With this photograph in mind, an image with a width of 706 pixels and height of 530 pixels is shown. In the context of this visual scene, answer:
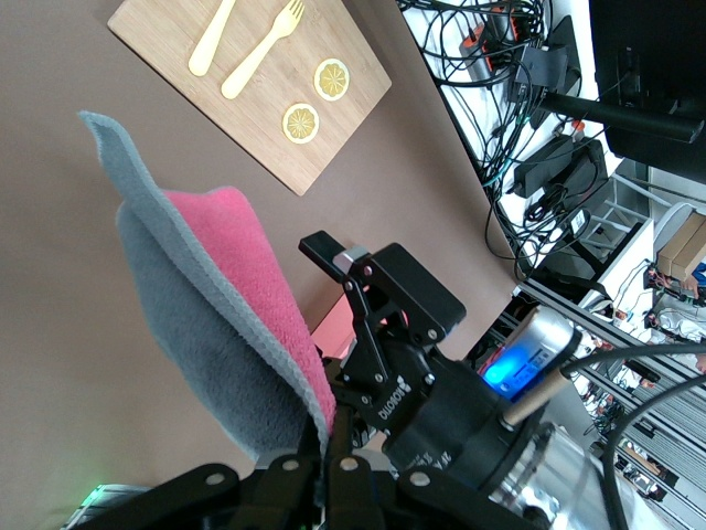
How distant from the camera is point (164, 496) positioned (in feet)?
0.334

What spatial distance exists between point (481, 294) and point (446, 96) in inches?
24.74

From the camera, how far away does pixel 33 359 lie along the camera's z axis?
589 mm

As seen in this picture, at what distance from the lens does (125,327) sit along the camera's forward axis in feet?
2.124

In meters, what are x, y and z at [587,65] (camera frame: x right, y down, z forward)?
(0.549, -0.485, 1.006)

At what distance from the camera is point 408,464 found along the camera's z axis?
0.260 m

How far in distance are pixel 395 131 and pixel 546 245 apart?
76.6 cm

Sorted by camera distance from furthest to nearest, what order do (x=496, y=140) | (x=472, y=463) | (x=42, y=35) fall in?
(x=496, y=140) > (x=42, y=35) > (x=472, y=463)

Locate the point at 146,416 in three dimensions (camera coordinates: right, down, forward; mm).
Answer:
(-372, 260, 750)

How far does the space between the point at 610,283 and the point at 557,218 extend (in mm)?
960

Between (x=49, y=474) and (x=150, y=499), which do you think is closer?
(x=150, y=499)

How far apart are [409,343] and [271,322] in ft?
0.422

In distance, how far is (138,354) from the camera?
0.682 m

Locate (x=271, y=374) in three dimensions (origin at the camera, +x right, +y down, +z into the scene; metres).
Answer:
(-0.034, 0.042, 0.169)

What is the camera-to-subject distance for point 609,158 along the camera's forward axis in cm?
118.9

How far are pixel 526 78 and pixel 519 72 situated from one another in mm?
31

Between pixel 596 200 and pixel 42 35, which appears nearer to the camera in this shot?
pixel 42 35

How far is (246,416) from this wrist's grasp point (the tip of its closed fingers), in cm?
3.4

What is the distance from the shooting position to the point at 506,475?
239 mm

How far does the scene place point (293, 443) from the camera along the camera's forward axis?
0.544 feet

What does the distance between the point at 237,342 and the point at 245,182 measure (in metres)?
0.521

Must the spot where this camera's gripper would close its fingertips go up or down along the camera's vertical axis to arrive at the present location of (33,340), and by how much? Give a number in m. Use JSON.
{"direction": "down", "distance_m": 0.034}

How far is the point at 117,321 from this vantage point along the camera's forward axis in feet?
2.085

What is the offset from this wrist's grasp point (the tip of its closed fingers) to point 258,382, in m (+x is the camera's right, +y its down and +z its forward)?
(-0.029, -0.017, 0.006)

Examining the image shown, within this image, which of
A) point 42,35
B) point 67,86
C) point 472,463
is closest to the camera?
point 472,463

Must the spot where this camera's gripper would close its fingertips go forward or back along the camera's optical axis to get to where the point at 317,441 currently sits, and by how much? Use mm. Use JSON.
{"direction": "back", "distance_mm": 30}

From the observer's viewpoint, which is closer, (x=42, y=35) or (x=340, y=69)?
(x=42, y=35)
